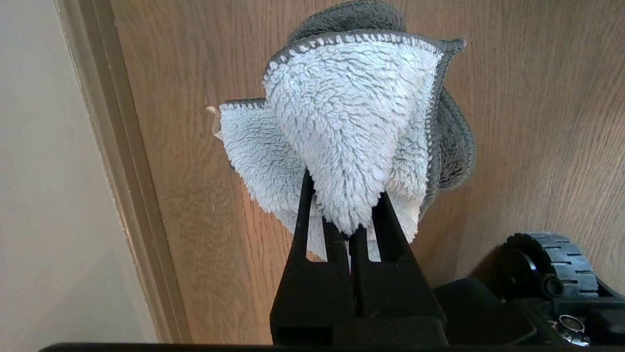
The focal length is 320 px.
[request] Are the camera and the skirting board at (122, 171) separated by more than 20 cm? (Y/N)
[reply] Y.
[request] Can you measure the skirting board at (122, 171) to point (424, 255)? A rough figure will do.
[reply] 50 cm.
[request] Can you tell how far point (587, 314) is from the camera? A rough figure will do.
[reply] 34 cm.
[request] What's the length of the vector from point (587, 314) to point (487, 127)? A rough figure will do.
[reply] 25 cm.
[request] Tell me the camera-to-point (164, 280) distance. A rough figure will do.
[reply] 57 cm.
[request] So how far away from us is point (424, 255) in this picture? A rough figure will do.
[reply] 55 cm.
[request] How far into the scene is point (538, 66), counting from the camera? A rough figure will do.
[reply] 42 cm.
